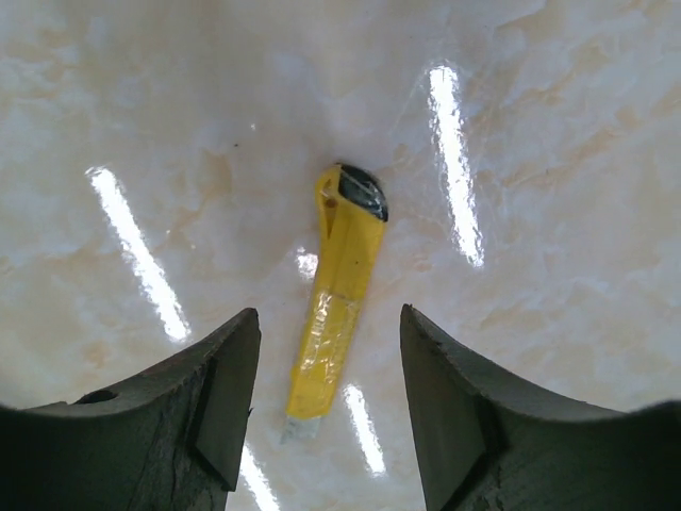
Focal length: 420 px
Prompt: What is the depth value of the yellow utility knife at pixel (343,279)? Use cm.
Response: 18.2 cm

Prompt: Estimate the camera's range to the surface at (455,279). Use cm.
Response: 19.6 cm

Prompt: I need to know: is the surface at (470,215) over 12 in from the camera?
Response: no

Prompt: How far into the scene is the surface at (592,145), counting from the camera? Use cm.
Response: 17.4 cm

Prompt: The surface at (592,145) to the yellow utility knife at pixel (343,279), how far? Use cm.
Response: 12.0 cm

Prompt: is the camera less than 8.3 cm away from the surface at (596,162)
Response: no

